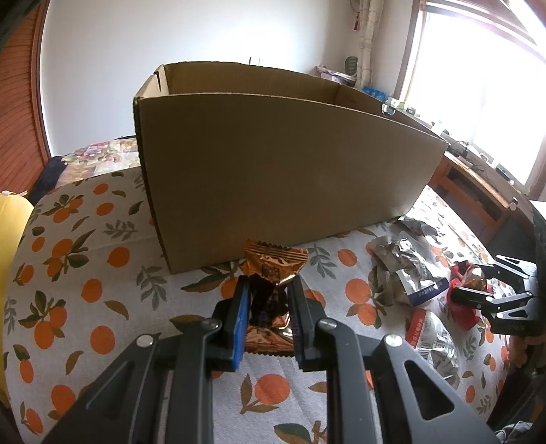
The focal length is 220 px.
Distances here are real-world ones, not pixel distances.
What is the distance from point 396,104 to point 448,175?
86.3 centimetres

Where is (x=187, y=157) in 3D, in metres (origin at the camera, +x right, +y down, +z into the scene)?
(-0.038, -0.029, 0.089)

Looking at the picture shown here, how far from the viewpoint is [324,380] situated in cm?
10.7

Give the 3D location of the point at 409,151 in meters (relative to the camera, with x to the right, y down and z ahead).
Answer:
(0.124, -0.064, 0.161)

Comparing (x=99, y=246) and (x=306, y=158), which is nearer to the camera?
(x=306, y=158)

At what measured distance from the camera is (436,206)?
326mm

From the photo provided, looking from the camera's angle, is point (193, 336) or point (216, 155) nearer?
point (193, 336)

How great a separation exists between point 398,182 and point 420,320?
0.14 metres

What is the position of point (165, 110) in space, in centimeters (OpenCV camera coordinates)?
(-4.2, -4.4, 7.0)

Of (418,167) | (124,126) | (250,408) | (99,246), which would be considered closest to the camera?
(250,408)

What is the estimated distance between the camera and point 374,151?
14.0cm

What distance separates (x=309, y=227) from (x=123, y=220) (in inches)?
6.85

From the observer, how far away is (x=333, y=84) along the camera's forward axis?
0.32 metres

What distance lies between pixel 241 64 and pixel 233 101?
0.24m

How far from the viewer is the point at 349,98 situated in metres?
0.32

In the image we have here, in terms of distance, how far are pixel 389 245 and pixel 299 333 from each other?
0.16m

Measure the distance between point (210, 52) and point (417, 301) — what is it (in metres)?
1.96

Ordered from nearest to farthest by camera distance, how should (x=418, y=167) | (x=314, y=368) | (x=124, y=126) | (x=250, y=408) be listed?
1. (x=314, y=368)
2. (x=250, y=408)
3. (x=418, y=167)
4. (x=124, y=126)

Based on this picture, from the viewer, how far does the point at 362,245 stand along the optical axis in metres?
0.21

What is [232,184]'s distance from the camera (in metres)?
0.11

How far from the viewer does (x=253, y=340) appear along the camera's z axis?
0.10 m

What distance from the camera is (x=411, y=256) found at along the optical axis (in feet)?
0.57
